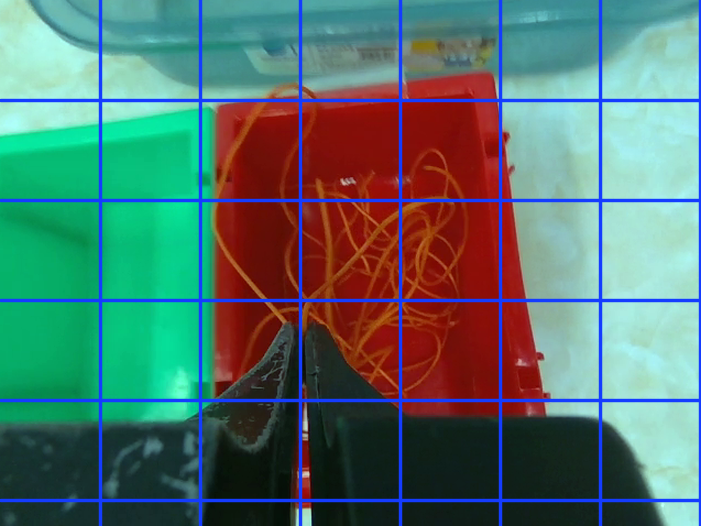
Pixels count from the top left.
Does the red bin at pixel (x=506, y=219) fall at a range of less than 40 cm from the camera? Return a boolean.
True
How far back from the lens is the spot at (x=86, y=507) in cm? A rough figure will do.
3 cm.
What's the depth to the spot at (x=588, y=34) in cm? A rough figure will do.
23 cm.
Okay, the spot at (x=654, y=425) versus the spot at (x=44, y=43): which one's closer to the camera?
The spot at (x=654, y=425).
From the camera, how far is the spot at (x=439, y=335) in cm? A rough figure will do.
25 cm.
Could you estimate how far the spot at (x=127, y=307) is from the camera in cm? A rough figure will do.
27 cm.
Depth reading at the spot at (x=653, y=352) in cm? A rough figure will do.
24 cm.
